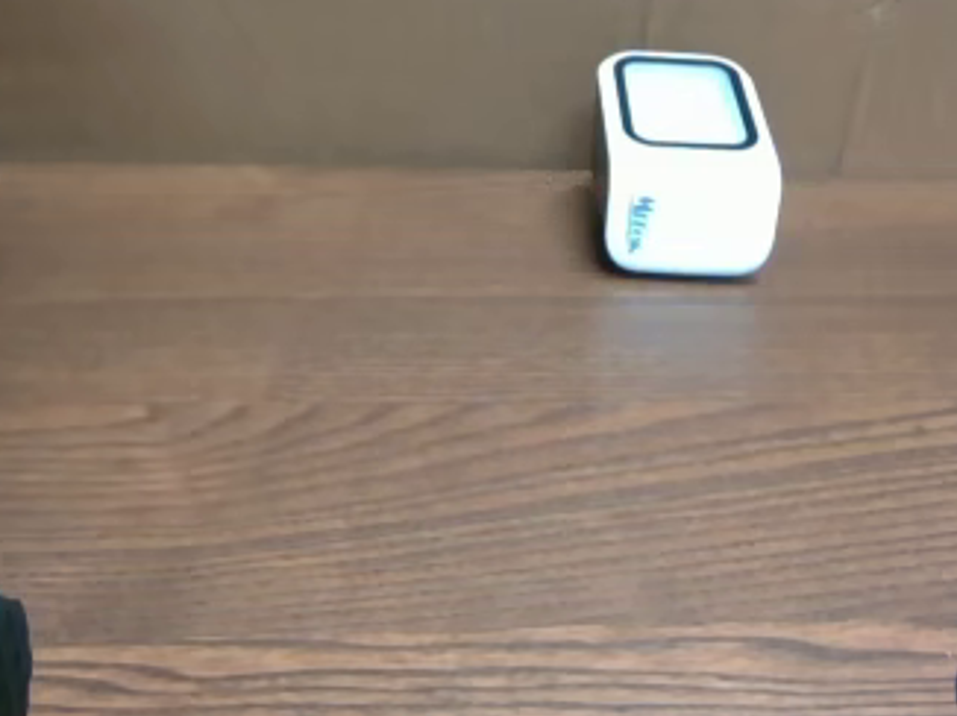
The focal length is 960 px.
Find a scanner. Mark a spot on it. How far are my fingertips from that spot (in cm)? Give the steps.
Where the fingertips would meet: at (465, 636), depth ~ 9.5 cm
Scanner: at (688, 162), depth ~ 48.8 cm
Ahead = object depth - fingertip depth = 48.8 - 9.5 = 39.3 cm
Right of the fingertips ~ 11.0 cm
Down from the fingertips ~ -10.3 cm
Straight-line distance = sqrt(ahead**2 + right**2 + down**2) = sqrt(39.3**2 + 11.0**2 + (-10.3)**2) = 42.1 cm
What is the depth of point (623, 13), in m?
0.591
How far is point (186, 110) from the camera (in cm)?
60.6
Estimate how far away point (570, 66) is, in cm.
60.5
